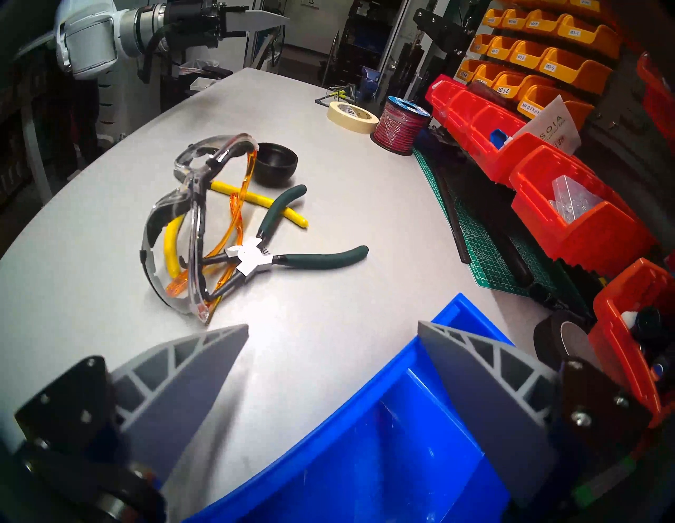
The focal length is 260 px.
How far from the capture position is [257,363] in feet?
0.523

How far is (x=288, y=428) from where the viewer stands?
0.456 ft

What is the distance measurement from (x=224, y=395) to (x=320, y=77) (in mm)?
4837

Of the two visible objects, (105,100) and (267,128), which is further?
(105,100)

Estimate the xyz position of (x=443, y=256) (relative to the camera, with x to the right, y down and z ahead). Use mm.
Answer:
(133, -4, 304)

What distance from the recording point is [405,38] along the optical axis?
1509 mm

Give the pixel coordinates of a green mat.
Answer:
[489, 233]

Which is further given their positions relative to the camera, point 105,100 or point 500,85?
point 105,100

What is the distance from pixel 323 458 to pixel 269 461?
1.15 inches

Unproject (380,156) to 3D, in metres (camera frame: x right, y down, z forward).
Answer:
(0.087, -0.188, 0.464)

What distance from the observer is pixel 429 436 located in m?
0.147

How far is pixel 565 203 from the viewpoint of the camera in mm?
218

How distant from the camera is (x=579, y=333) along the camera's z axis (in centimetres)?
24.7

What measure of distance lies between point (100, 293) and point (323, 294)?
164 millimetres

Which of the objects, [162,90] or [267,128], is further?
[162,90]

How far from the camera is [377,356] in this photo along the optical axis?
0.616ft

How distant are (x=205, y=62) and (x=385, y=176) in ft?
7.303

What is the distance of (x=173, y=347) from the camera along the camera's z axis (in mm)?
74
